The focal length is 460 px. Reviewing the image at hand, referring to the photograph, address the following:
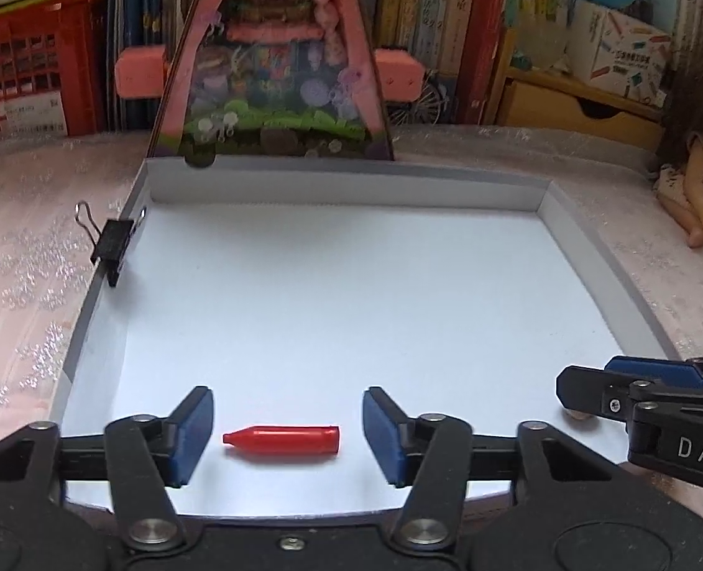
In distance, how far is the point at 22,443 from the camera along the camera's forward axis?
0.245 ft

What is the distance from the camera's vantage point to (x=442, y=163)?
39.2cm

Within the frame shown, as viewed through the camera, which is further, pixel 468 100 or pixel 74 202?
pixel 468 100

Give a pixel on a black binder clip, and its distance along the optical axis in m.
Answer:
(114, 243), 0.206 m

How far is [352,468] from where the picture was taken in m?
0.179

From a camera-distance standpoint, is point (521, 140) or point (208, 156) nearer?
point (208, 156)

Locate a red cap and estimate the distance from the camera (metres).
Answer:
[282,440], 0.171 metres

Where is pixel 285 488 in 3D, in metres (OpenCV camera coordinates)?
(-0.024, 0.079, 0.167)

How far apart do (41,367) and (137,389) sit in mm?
53

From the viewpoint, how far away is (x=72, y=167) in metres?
0.306

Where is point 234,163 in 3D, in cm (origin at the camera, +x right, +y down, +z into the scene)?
(-7.6, -8.1, 29.1)

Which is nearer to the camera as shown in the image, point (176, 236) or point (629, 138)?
point (176, 236)

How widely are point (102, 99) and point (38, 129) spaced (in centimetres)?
6.7

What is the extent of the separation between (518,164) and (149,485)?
0.426 meters

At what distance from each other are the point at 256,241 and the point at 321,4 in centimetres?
16.2

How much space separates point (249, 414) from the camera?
0.620ft

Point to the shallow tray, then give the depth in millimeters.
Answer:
(605, 260), 278 millimeters

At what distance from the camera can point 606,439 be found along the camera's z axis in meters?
0.204

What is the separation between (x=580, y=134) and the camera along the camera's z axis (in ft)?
1.432

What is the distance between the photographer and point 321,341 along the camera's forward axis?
227mm
